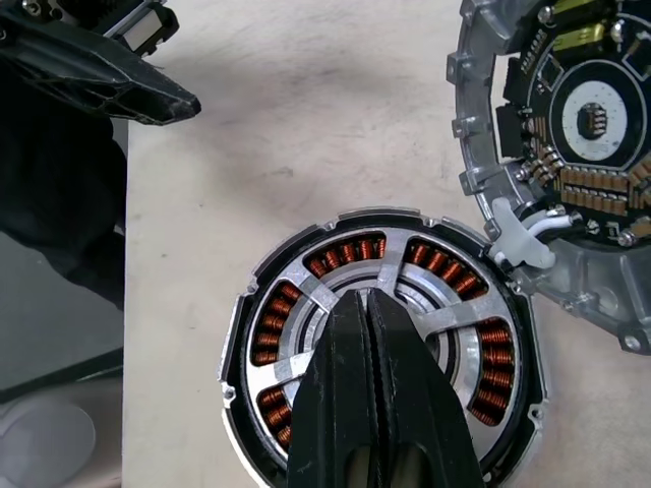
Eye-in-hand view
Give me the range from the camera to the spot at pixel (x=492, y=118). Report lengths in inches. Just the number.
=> 4.3
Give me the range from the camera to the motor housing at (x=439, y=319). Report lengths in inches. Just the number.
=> 3.9
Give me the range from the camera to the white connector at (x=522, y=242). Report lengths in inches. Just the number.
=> 3.9
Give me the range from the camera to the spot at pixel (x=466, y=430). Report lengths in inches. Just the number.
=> 2.4
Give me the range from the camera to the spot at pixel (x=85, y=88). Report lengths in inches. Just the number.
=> 5.0
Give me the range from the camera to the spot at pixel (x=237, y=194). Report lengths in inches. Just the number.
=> 7.8
